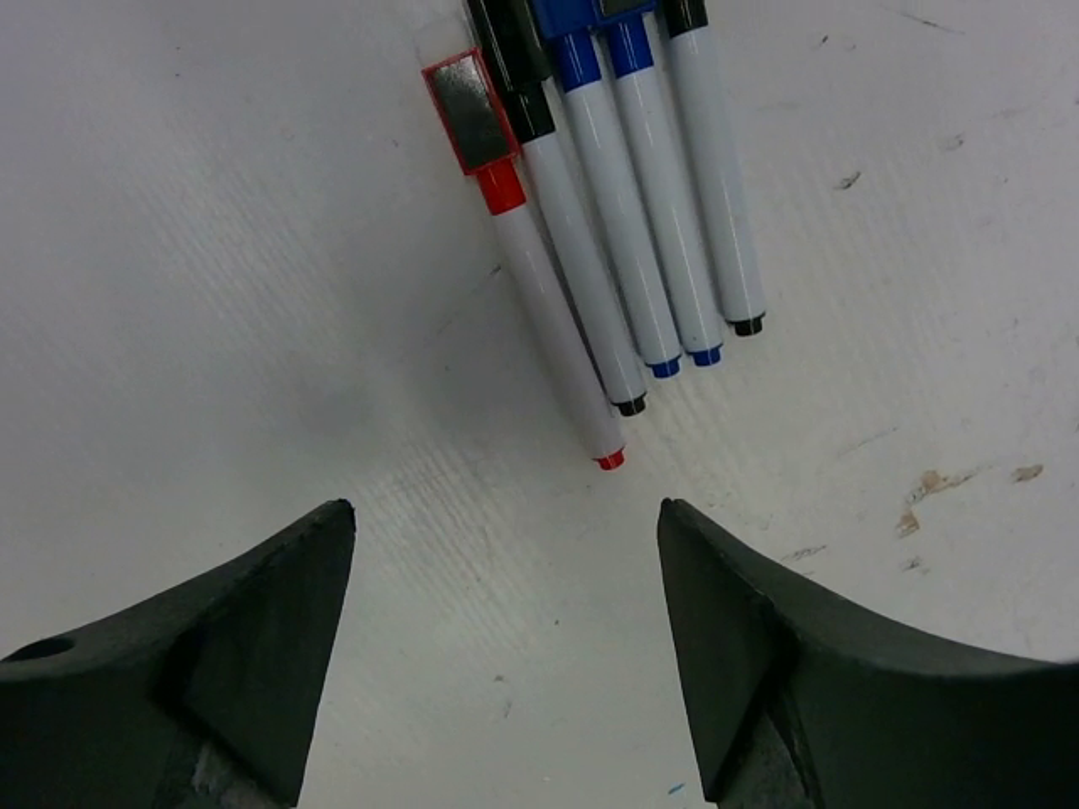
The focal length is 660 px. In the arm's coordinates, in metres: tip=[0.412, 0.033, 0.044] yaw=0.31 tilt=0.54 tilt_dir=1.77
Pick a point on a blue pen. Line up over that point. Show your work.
Blue pen: at (604, 164)
Where the gripper would land: (510, 462)
Offset right in the picture ≈ 0.022 m
Offset up in the picture ≈ 0.077 m
Picture right, in the arm's axes = (cos(yaw), sin(yaw)) = (cos(0.31), sin(0.31)) = (0.952, 0.305)
Picture up, in the arm's axes = (-sin(yaw), cos(yaw)) = (-0.305, 0.952)
Move = offset right × picture right + offset up × picture up = 0.022 × (0.952, 0.305) + 0.077 × (-0.305, 0.952) = (-0.003, 0.080) m
Target = tip + move = (0.412, 0.033) + (-0.003, 0.080) = (0.409, 0.113) m
Distance to move = √((-0.003)² + 0.080²) = 0.080 m
Already lined up (within 0.02 m)? 0.080 ≥ 0.02, so no
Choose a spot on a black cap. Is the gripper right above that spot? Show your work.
Black cap: at (508, 34)
Where the gripper would land: (510, 462)
Offset right in the picture ≈ -0.001 m
Offset up in the picture ≈ 0.102 m
Picture right, in the arm's axes = (cos(yaw), sin(yaw)) = (cos(0.31), sin(0.31)) = (0.952, 0.305)
Picture up, in the arm's axes = (-sin(yaw), cos(yaw)) = (-0.305, 0.952)
Move = offset right × picture right + offset up × picture up = -0.001 × (0.952, 0.305) + 0.102 × (-0.305, 0.952) = (-0.032, 0.097) m
Target = tip + move = (0.412, 0.033) + (-0.032, 0.097) = (0.380, 0.130) m
Distance to move = √((-0.032)² + 0.097²) = 0.102 m
Lined up (within 0.02 m)? 0.102 ≥ 0.02, so no
